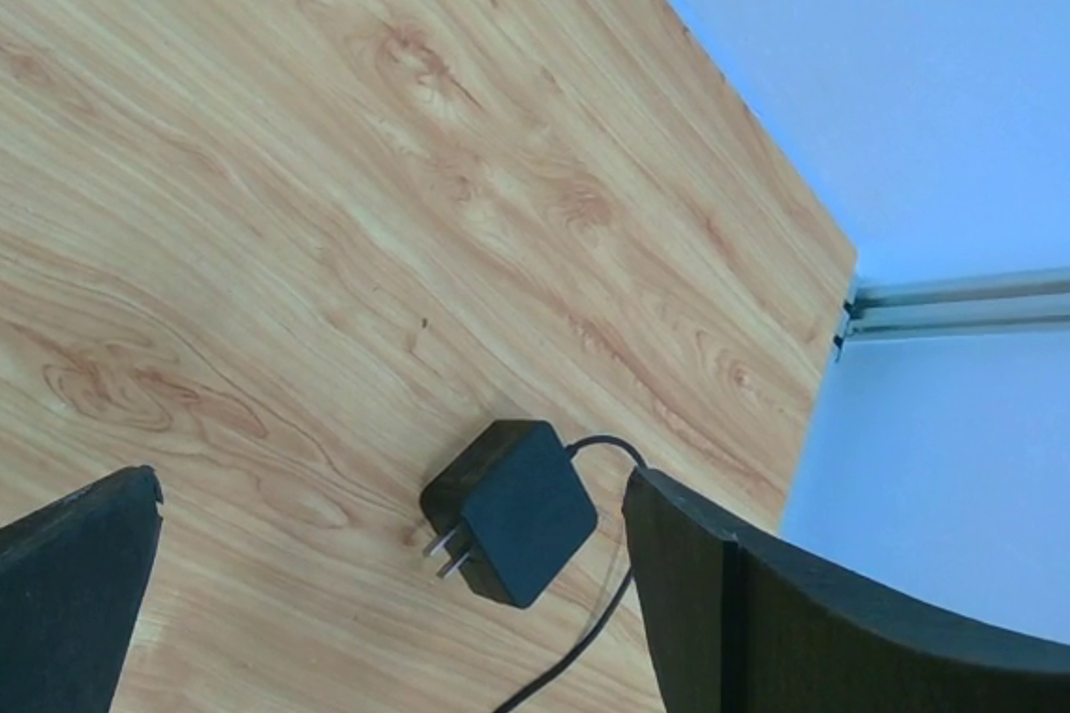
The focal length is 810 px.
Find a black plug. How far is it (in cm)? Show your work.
Position in the image: (507, 507)
Opposite edges: (456, 460), (562, 566)
Apparent size = √((562 - 456)² + (566 - 460)²) = 150 px
Real size ≈ 6.7 cm
Distance from the camera = focal length · real size / apparent size = 810 · 6.7 / 150 = 36.2 cm
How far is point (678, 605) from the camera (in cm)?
11.9
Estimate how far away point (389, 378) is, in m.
0.343
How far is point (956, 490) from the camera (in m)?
0.522
